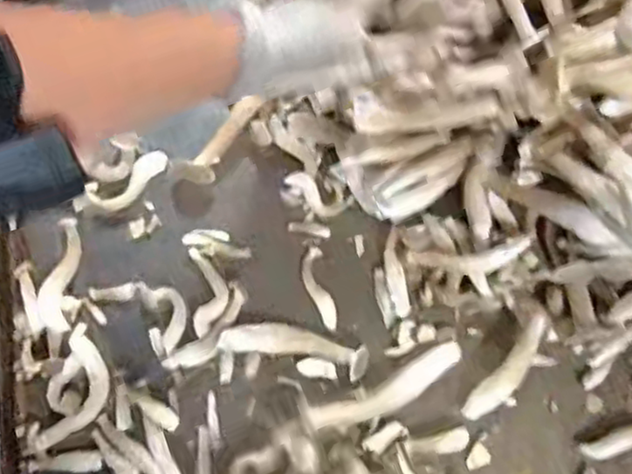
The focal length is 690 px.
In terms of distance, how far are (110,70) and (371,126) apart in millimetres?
187

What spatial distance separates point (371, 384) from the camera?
19.77 inches

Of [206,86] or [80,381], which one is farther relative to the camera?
[80,381]

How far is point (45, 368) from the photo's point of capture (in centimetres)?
49.9

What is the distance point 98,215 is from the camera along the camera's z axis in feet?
1.74

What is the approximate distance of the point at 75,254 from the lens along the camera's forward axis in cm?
51.3

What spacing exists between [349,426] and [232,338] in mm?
102

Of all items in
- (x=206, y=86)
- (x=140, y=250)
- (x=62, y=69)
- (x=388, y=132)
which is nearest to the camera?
(x=62, y=69)

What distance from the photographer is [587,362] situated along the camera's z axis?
499 millimetres

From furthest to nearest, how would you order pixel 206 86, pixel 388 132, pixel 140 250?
1. pixel 140 250
2. pixel 388 132
3. pixel 206 86

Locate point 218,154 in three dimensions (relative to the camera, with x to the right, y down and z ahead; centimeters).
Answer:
(-7.5, -6.4, 52.9)

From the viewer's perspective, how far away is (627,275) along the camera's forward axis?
0.46 m

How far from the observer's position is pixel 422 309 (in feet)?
1.67

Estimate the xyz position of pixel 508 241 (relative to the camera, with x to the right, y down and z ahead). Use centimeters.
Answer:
(13.3, 0.2, 48.4)

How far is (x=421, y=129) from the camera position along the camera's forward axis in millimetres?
466

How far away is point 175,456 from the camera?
0.49 m

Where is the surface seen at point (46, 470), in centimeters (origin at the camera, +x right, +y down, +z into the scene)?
(-18.5, 15.8, 48.8)

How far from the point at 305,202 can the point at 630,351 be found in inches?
10.28

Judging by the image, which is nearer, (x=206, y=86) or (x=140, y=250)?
(x=206, y=86)

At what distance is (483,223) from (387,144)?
0.09 m

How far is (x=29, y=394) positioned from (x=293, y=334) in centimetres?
19.5

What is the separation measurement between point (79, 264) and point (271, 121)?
0.18m

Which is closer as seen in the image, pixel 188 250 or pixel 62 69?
pixel 62 69
